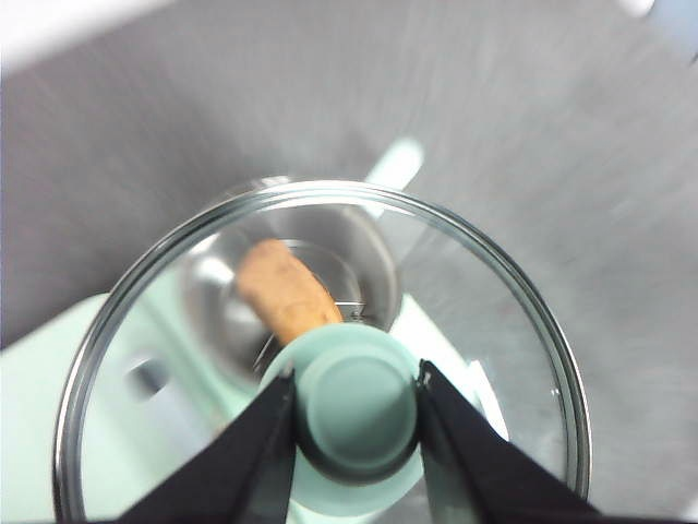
Of pixel (363,340) and pixel (39,509), the one with the larger depth is pixel (39,509).
The distance from the camera to pixel (288,76) is 57.4 centimeters.
The camera sees the lid at (329,365) at a depth of 10.8 centimeters.
The distance between the lens and pixel (108,311) is 15.4 centimeters.
Pixel (13,355) sits 34.7 centimeters from the camera.
In this image, the depth of pixel (93,451) is roughly 33.4 centimeters.
